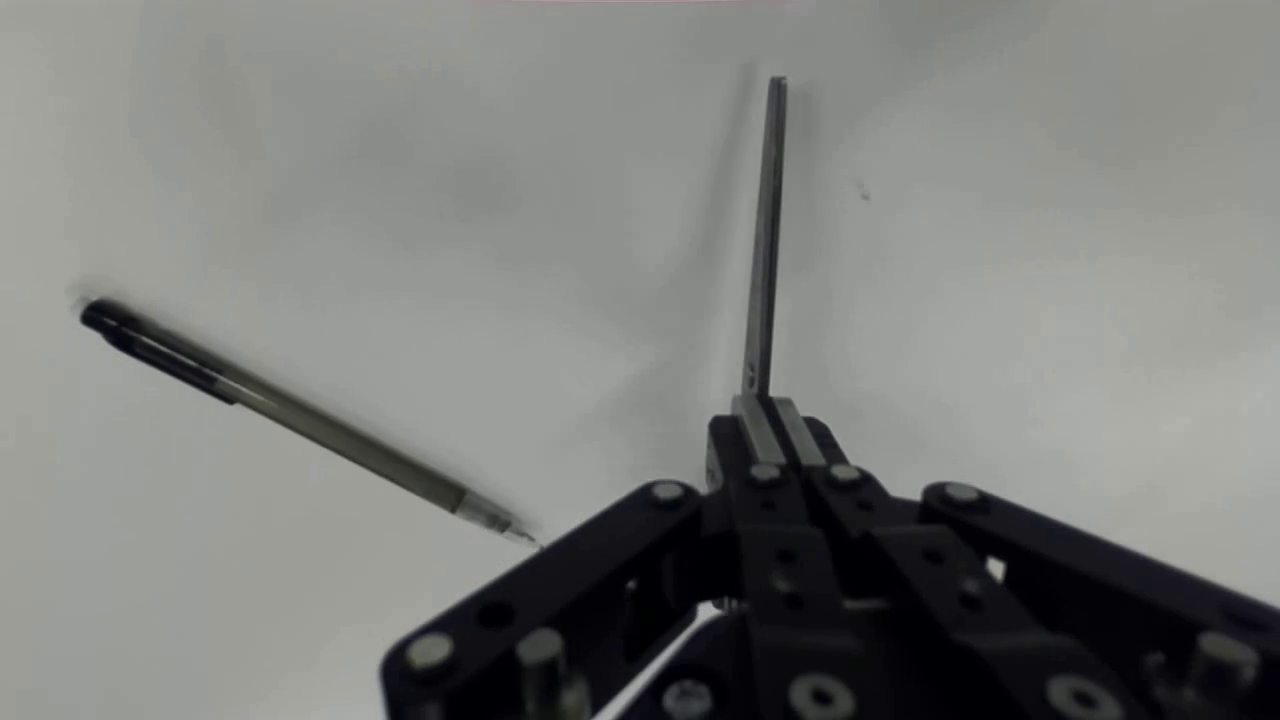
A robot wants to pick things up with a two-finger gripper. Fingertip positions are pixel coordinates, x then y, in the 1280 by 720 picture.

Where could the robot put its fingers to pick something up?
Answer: [[702, 292], [823, 283]]

